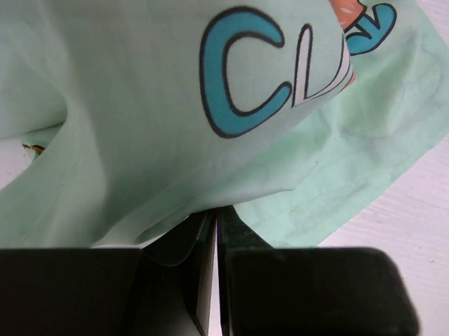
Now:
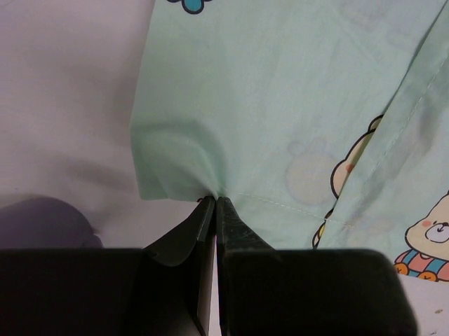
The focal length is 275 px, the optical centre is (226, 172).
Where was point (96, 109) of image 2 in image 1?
out of view
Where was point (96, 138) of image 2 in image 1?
out of view
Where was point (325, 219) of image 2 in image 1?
out of view
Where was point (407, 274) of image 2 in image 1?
out of view
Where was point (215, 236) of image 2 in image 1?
on the gripper
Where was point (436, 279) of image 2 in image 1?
out of view
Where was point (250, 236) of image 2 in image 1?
on the gripper
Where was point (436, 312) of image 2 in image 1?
out of view
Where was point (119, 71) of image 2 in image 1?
out of view
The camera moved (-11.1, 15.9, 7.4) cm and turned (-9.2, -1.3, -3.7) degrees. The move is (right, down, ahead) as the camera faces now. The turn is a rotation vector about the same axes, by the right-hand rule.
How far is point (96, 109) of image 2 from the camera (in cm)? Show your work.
Same point in image 1: out of view, so can't triangulate
Estimated depth ≈ 15.7 cm
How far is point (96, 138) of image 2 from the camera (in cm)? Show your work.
Same point in image 1: out of view, so can't triangulate
Estimated depth ≈ 16.4 cm
